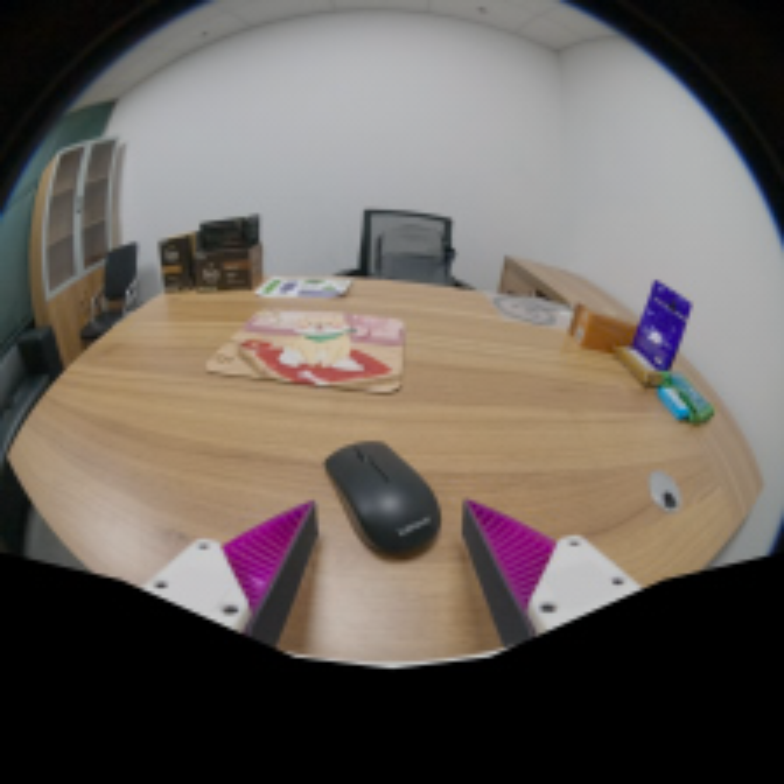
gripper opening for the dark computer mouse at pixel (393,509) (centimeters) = 5.8
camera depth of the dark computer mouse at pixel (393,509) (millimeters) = 197
